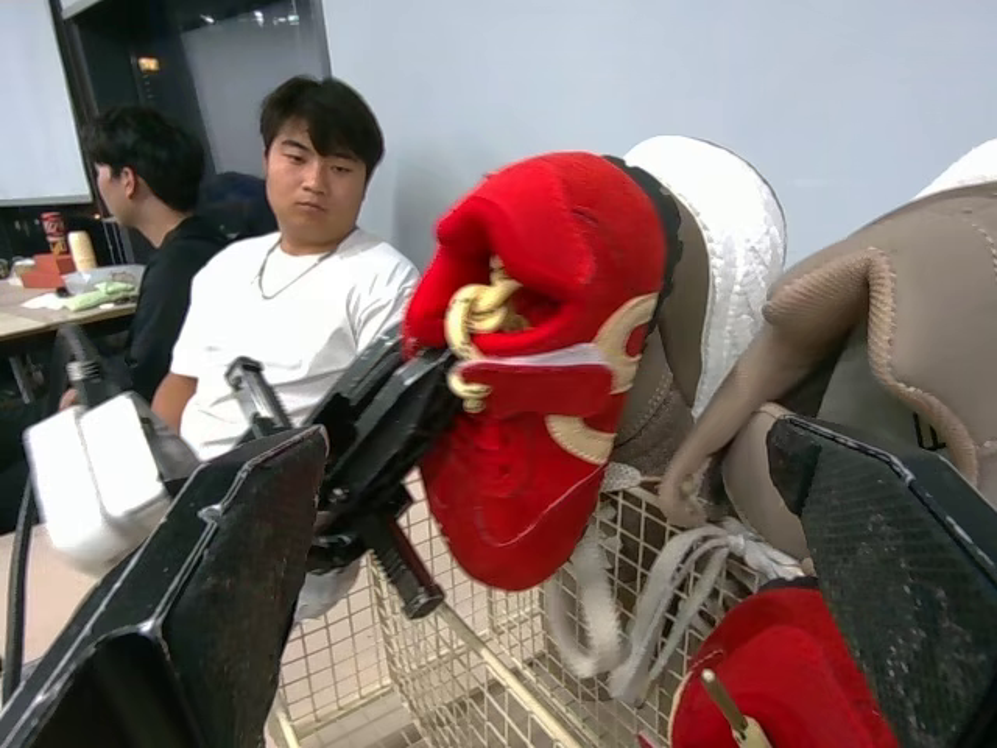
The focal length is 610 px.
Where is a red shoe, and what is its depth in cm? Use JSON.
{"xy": [569, 225], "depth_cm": 15.1}
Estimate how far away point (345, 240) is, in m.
0.979
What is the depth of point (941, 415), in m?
0.126
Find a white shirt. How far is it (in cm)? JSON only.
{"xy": [306, 334], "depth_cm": 95.0}
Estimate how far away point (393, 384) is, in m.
0.190
